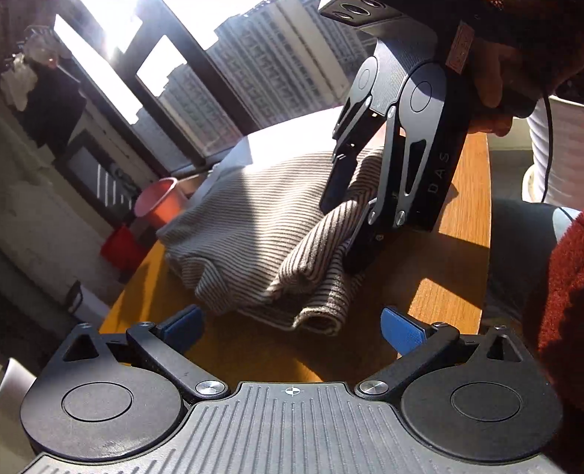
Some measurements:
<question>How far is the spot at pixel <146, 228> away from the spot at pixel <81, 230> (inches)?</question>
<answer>approx 25 inches</answer>
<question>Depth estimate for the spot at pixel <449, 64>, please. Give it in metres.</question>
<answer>About 0.10 metres.</answer>
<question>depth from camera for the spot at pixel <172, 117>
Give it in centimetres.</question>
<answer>About 170 centimetres from the camera.</answer>
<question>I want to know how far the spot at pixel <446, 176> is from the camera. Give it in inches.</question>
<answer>4 inches.</answer>
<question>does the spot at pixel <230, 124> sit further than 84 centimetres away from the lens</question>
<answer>yes</answer>
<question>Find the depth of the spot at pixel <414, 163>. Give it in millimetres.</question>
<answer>Approximately 123 millimetres.</answer>
